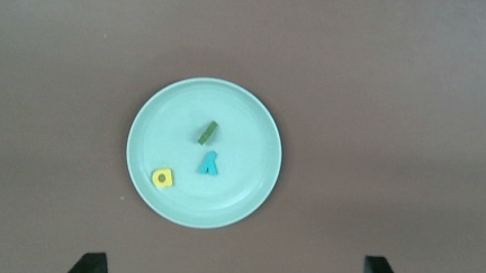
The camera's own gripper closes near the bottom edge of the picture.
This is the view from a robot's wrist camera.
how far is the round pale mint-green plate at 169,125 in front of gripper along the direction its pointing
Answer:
409 mm
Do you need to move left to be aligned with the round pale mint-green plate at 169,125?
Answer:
yes
